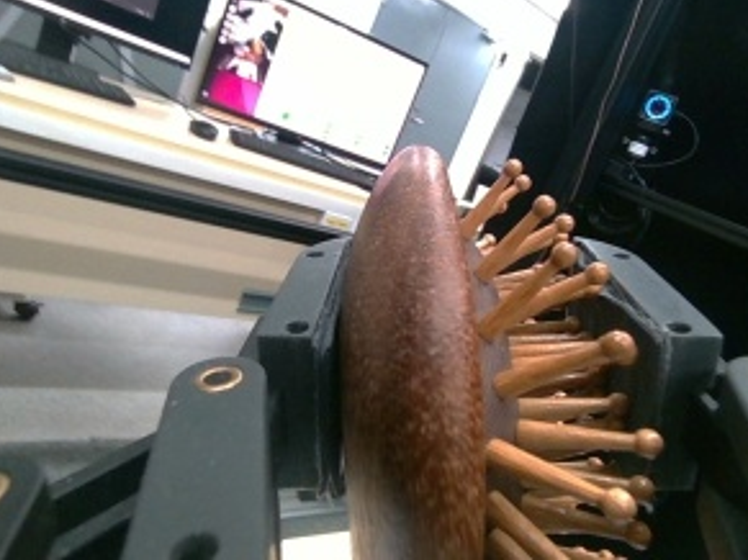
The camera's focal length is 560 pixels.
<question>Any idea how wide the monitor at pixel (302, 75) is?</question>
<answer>approx. 34 cm</answer>
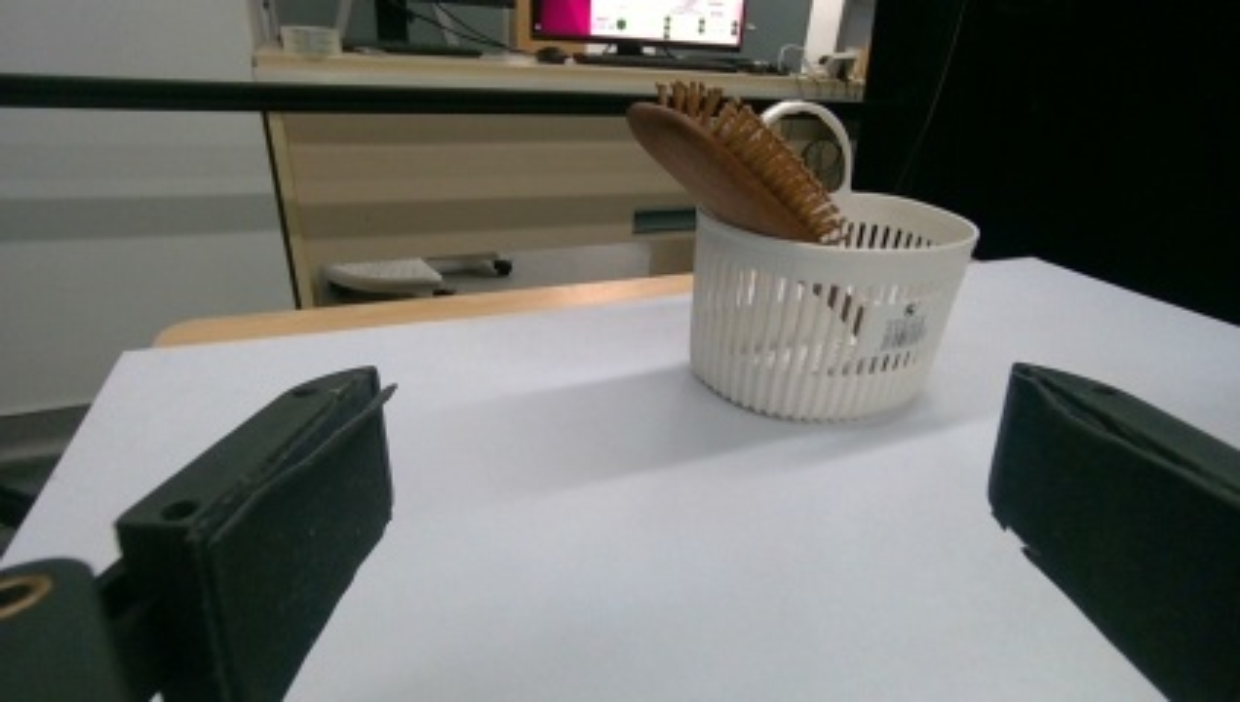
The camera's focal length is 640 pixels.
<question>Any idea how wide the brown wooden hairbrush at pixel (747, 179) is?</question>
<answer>approx. 4 cm</answer>
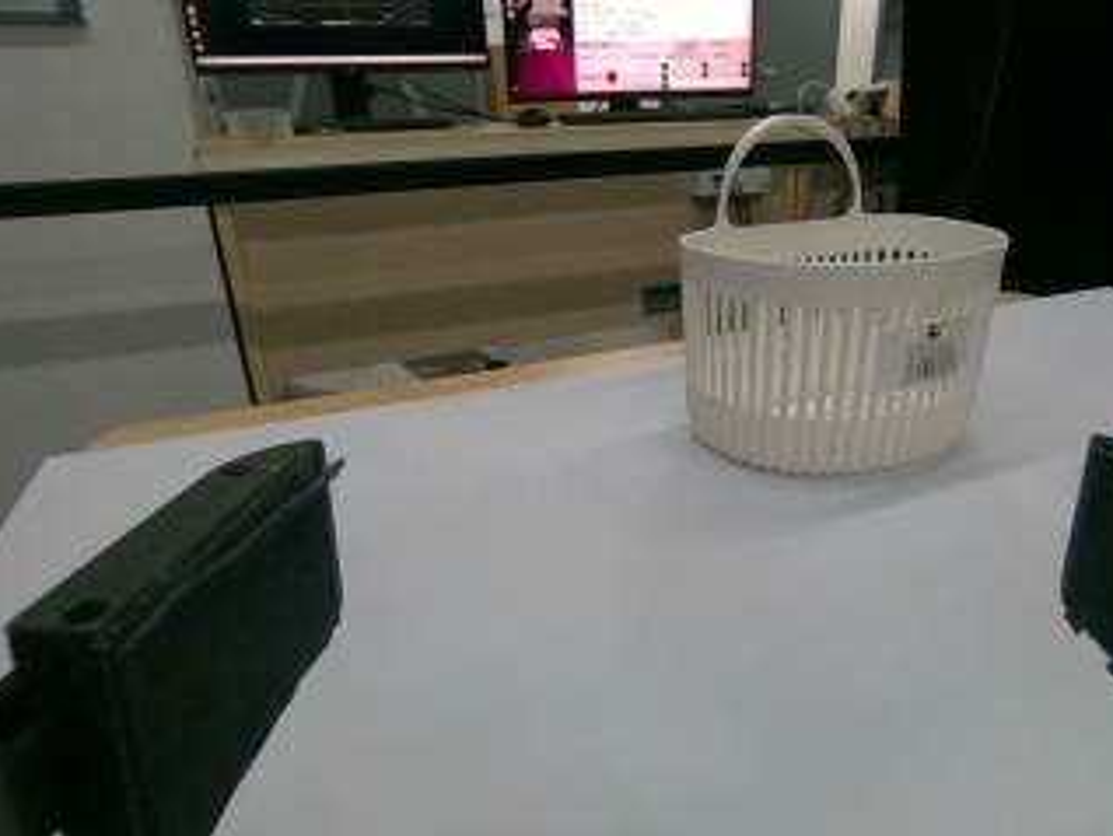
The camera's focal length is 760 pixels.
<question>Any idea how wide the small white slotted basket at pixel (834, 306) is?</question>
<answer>approx. 14 cm</answer>
